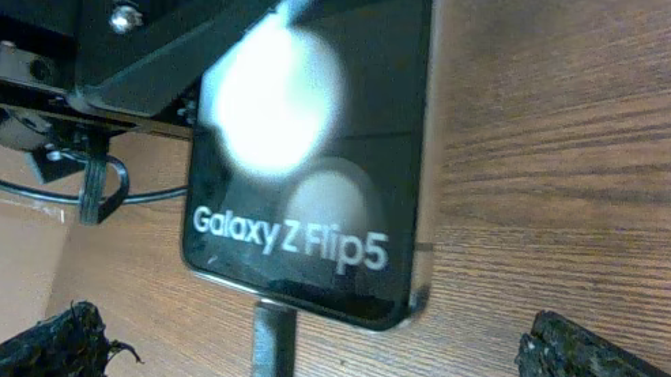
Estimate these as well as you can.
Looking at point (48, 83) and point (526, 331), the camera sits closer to point (48, 83).
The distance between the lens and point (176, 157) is 44.4 centimeters.
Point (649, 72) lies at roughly 15.1 centimeters from the camera.
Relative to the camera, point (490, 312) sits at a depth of 17.1 centimeters.
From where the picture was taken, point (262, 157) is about 10.3 centimeters away.
